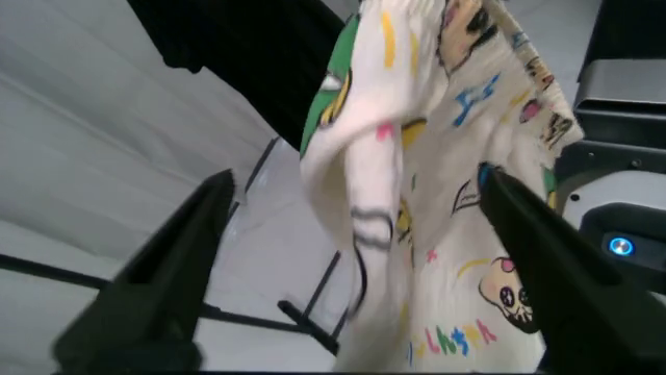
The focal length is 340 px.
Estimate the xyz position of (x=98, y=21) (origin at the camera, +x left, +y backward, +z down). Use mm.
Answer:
(788, -1131, -570)

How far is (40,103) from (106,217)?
1.491 feet

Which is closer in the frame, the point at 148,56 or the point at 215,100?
the point at 148,56

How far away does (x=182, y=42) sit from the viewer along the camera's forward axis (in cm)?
70.4

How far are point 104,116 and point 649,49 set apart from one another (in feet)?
4.76

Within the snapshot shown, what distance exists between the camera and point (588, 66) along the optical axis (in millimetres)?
346

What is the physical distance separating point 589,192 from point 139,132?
56.54 inches

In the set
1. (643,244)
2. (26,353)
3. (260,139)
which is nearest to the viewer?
(643,244)

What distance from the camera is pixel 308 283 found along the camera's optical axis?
129.9 centimetres

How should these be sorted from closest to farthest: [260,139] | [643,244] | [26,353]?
[643,244] < [26,353] < [260,139]

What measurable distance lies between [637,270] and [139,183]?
151.0 centimetres

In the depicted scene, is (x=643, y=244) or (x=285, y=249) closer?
(x=643, y=244)

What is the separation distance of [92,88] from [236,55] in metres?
0.81

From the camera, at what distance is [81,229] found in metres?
1.25

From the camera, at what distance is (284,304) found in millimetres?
1291

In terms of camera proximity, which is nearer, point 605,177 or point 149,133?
point 605,177

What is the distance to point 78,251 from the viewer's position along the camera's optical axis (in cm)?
123.6

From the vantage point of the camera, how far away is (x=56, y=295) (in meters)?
1.24

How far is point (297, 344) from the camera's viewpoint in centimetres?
121.1

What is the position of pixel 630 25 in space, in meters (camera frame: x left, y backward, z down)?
(-0.303, -0.341, -0.167)

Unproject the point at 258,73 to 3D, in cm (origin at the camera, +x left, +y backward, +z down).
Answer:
(15.7, -73.1, -25.1)

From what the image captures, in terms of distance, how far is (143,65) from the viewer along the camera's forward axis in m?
1.27

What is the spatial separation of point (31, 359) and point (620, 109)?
69.04 inches
